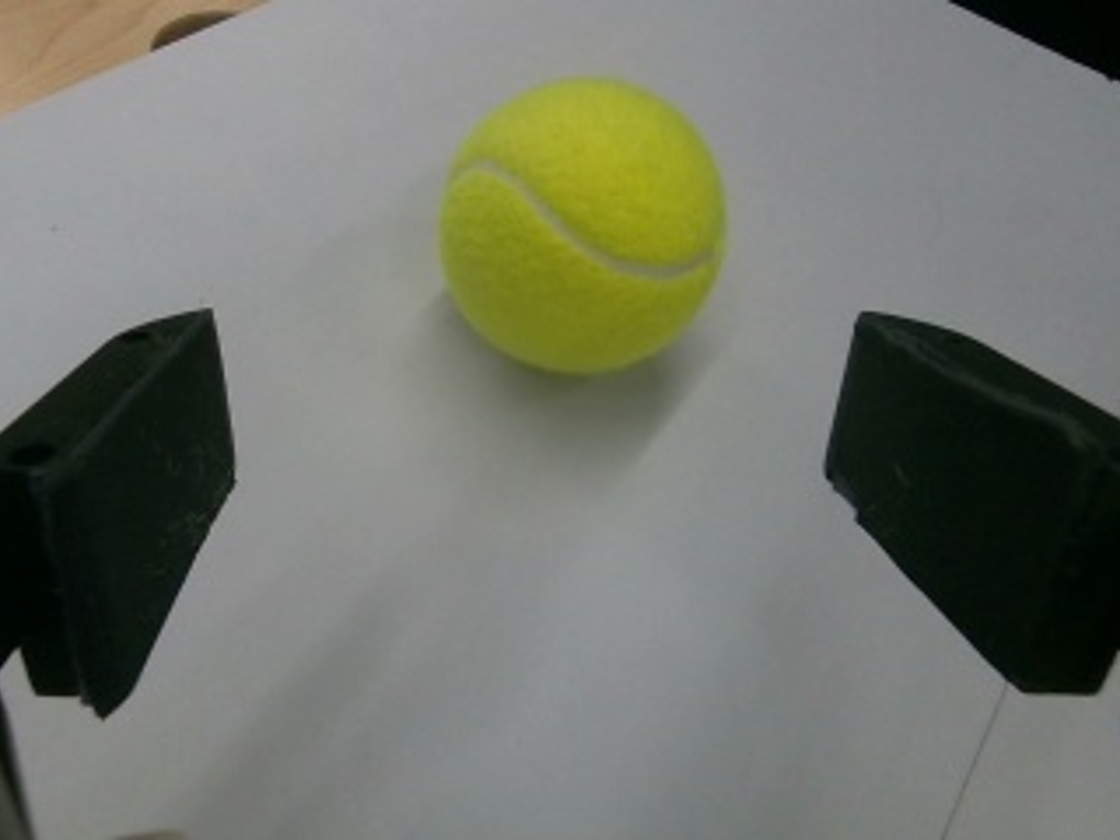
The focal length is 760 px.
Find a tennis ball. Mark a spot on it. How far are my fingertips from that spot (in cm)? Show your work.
Where the fingertips would meet: at (516, 387), depth: about 10.8 cm
Tennis ball: at (582, 204), depth: about 14.8 cm
Forward = object depth - fingertip depth = 14.8 - 10.8 = 4.0 cm
Right of the fingertips: about 1.5 cm
Down from the fingertips: about -3.7 cm
Straight-line distance = sqrt(forward^2 + right^2 + down^2) = sqrt(4.0^2 + 1.5^2 + (-3.7)^2) = 5.7 cm
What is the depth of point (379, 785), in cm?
14.1
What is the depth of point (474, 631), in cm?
15.8
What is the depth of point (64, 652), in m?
0.072
